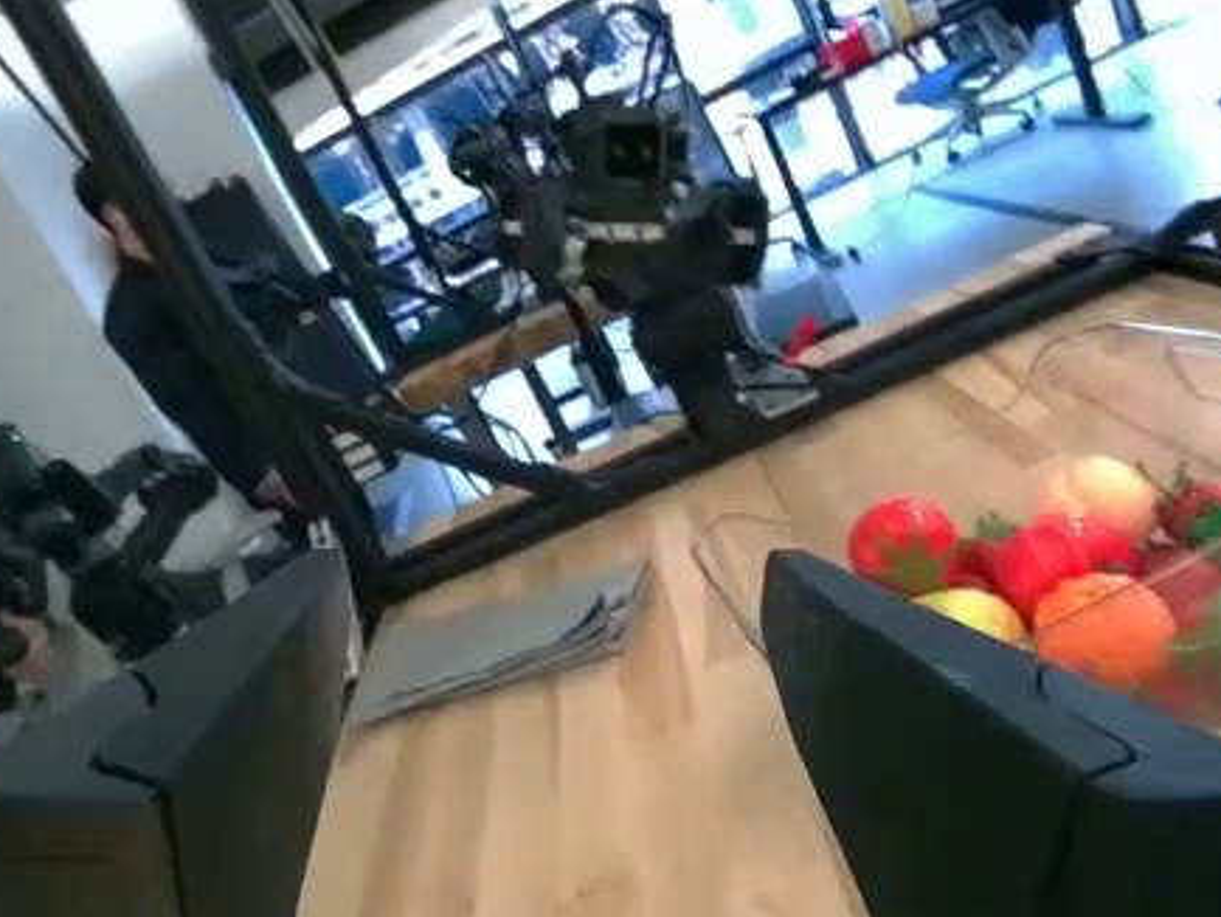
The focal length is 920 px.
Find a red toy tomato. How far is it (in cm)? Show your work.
Position in the image: (901, 535)
Edges: (848, 547), (957, 547)
Apparent size = 957 − 848 = 109 px
Actual size ≈ 5.2 cm
Distance = focal length × actual size ÷ apparent size = 920 × 5.2 ÷ 109 = 43.9 cm
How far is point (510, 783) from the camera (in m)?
0.539
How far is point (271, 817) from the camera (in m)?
0.077
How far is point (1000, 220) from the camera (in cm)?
336.0
